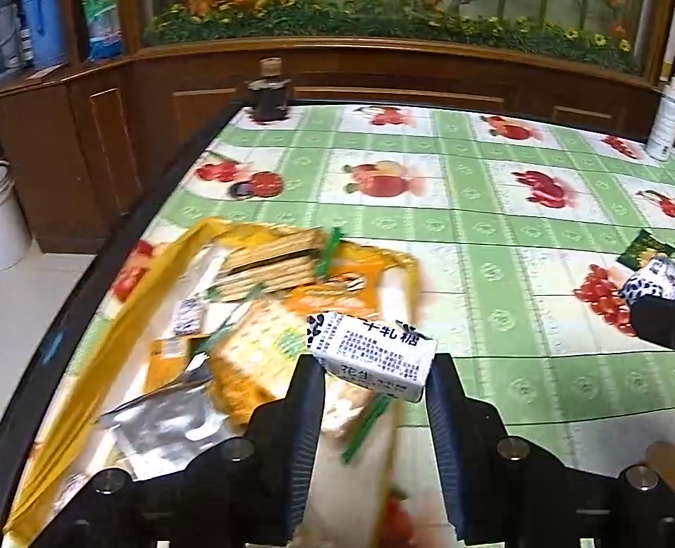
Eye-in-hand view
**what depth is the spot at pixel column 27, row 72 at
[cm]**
116 cm

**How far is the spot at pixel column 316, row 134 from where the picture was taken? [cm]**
59 cm

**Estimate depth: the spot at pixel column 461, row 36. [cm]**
117 cm

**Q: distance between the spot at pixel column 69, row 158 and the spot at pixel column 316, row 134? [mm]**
1159 mm

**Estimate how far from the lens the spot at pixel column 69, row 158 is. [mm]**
1277 mm

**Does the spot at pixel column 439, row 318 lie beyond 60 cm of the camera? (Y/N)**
N

